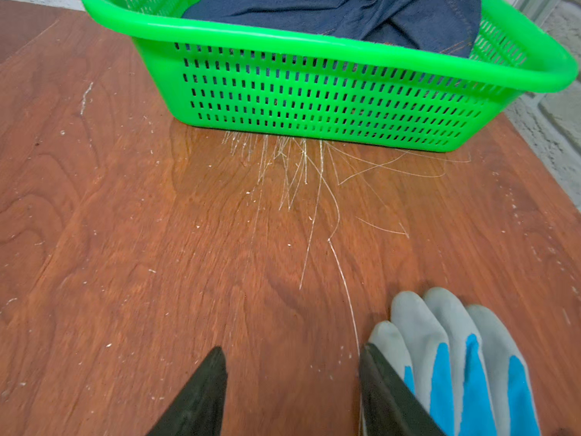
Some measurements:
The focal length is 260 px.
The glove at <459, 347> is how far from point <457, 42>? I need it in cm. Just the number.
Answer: 27.0
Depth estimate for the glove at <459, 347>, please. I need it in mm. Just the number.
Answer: 140
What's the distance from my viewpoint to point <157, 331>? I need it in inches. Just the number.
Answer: 5.9
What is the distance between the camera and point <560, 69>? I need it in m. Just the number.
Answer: 0.188
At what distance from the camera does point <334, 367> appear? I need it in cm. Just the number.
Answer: 14.6
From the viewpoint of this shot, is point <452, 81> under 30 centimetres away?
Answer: Yes.
